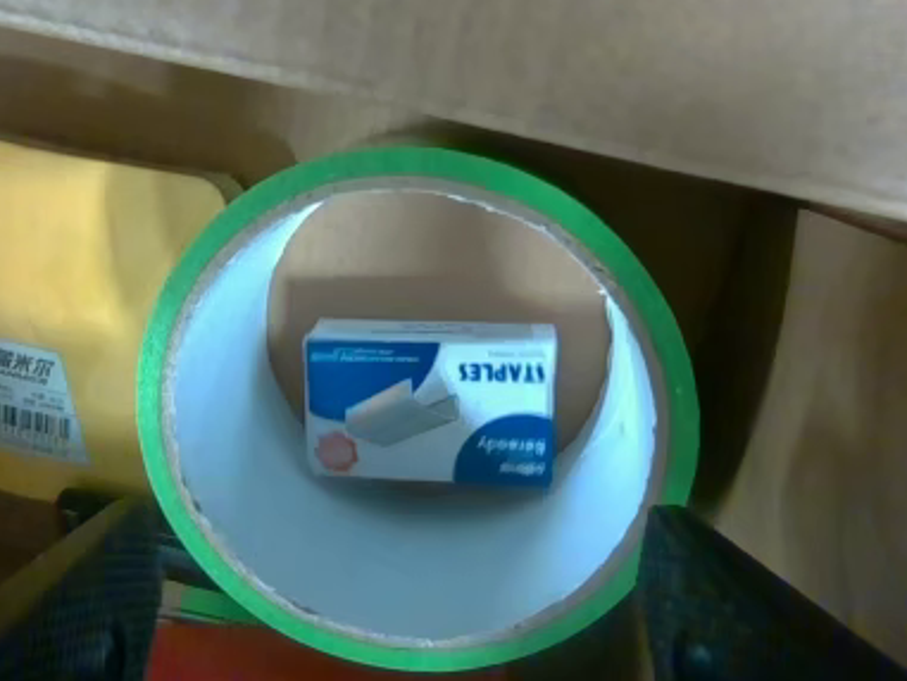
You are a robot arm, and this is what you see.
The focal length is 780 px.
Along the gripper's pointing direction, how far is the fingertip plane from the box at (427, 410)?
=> 0.059 m in the pointing direction.
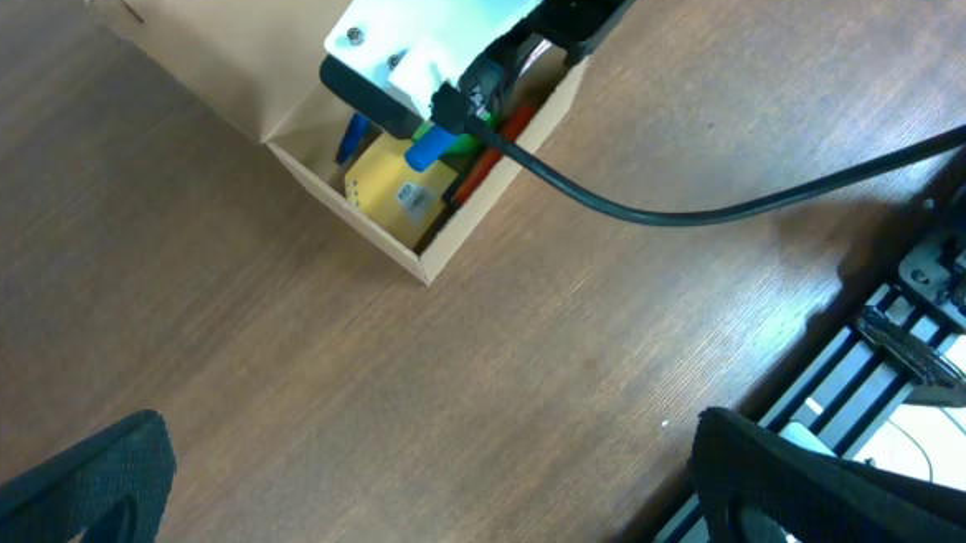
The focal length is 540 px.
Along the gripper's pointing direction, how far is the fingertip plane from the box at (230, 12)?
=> 0.338 m in the pointing direction.
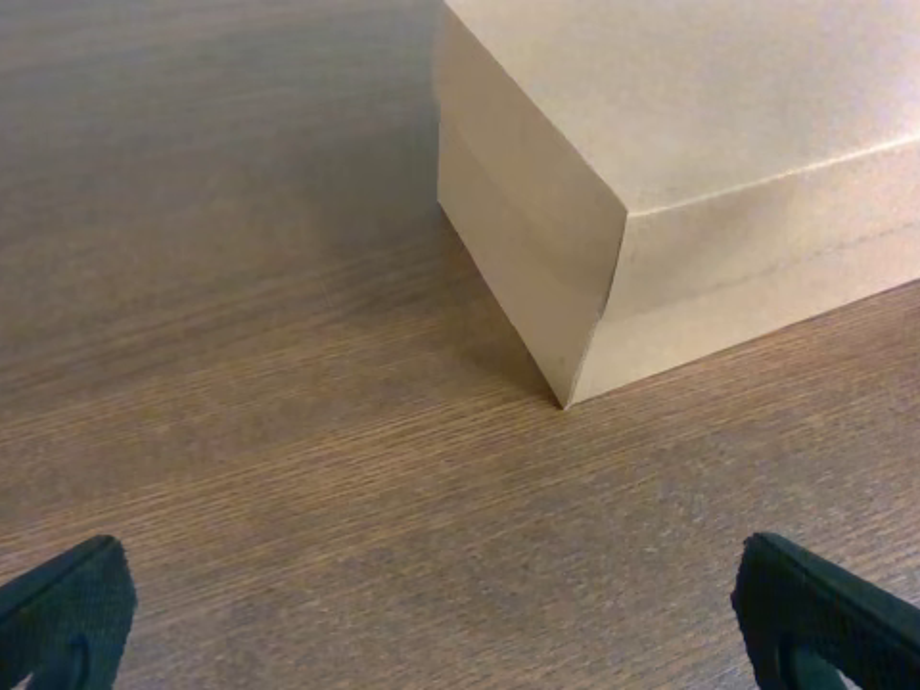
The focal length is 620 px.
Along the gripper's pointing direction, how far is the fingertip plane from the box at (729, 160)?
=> 0.109 m in the pointing direction.
